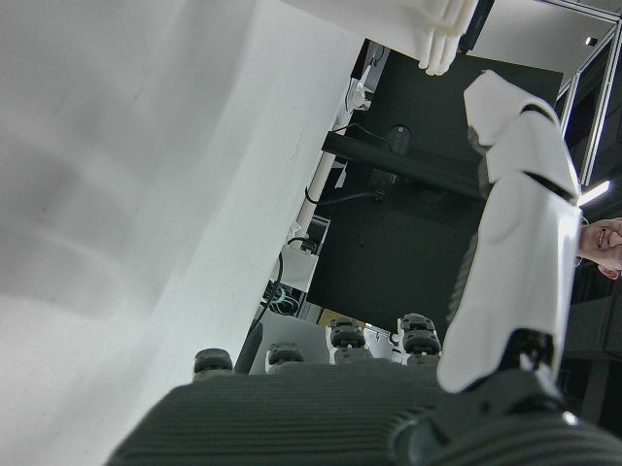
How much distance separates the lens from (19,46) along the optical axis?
93 millimetres

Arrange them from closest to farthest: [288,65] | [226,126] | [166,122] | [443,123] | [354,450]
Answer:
[354,450], [166,122], [226,126], [288,65], [443,123]

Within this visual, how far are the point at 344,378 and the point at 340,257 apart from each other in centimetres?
72.9

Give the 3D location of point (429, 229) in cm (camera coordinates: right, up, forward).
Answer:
(20.3, 1.2, 78.5)

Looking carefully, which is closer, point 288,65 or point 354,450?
point 354,450

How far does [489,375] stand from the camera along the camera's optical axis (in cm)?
7.3

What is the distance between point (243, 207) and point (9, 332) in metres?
0.214

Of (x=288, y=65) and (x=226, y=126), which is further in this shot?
(x=288, y=65)

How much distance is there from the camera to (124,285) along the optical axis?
188 millimetres

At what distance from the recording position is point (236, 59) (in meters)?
0.213

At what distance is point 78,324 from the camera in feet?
0.534

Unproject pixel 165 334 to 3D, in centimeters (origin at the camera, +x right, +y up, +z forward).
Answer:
(-8.7, -5.8, 26.7)

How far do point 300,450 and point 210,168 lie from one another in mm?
184

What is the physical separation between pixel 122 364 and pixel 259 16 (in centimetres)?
18.2

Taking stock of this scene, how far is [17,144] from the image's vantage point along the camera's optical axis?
0.103 meters

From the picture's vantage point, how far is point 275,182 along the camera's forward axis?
1.343 ft

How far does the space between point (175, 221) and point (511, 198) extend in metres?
0.168

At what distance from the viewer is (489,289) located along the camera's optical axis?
0.078 m

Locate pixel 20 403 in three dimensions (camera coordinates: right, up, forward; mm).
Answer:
(-95, -54, 146)

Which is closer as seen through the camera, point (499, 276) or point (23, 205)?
point (499, 276)

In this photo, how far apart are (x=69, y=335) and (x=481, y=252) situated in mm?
144

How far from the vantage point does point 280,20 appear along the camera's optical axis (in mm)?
252

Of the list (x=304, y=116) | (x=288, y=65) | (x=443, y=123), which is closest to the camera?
(x=288, y=65)
